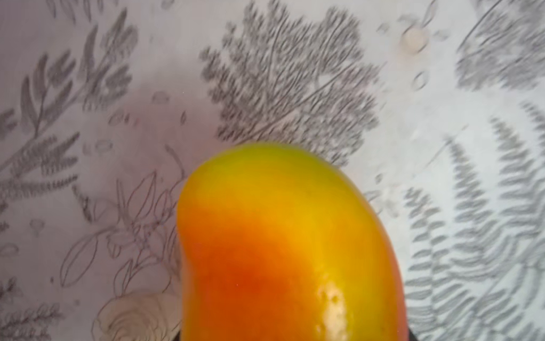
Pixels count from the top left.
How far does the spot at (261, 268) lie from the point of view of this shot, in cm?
Depth: 7.1 cm.
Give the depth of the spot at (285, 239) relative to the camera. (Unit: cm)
Estimated at 7.1 cm.
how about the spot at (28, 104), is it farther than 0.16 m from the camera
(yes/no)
no
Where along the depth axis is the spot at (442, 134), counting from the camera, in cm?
12.2 cm or so.
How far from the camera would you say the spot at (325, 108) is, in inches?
I'd estimate 4.7 in.
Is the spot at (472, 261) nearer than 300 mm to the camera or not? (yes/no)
yes
